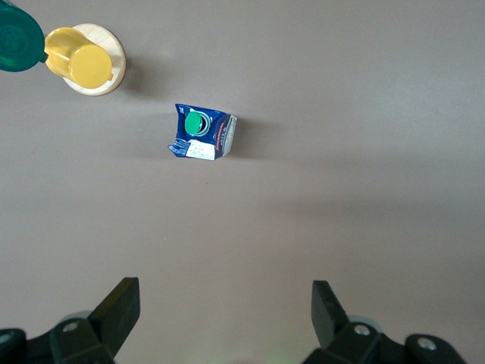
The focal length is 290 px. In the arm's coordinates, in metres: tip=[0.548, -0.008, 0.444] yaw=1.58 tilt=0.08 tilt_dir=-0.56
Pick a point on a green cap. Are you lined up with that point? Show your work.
Green cap: at (23, 45)
Going straight down, the gripper lands at: (249, 181)
Error right in the picture ≈ -0.235 m
Error up in the picture ≈ 0.191 m
Picture right, in the arm's axes = (cos(yaw), sin(yaw)) = (cos(1.58), sin(1.58)) = (-0.009, 1.000)
Picture up, in the arm's axes = (-sin(yaw), cos(yaw)) = (-1.000, -0.009)
Move = error right · picture right + error up · picture up = -0.235 · (-0.009, 1.000) + 0.191 · (-1.000, -0.009) = (-0.189, -0.237) m
Target = tip + move = (0.548, -0.008) + (-0.189, -0.237) = (0.359, -0.245) m
Distance to move = √((-0.189)² + (-0.237)²) = 0.303 m
Lined up (within 0.02 m)? 0.303 ≥ 0.02, so no
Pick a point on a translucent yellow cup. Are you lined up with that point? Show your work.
Translucent yellow cup: at (78, 60)
Going straight down, the gripper lands at: (249, 181)
Error right in the picture ≈ -0.239 m
Error up in the picture ≈ 0.203 m
Picture right, in the arm's axes = (cos(yaw), sin(yaw)) = (cos(1.58), sin(1.58)) = (-0.009, 1.000)
Picture up, in the arm's axes = (-sin(yaw), cos(yaw)) = (-1.000, -0.009)
Move = error right · picture right + error up · picture up = -0.239 · (-0.009, 1.000) + 0.203 · (-1.000, -0.009) = (-0.201, -0.241) m
Target = tip + move = (0.548, -0.008) + (-0.201, -0.241) = (0.347, -0.249) m
Distance to move = √((-0.201)² + (-0.241)²) = 0.314 m
Lined up (within 0.02 m)? 0.314 ≥ 0.02, so no
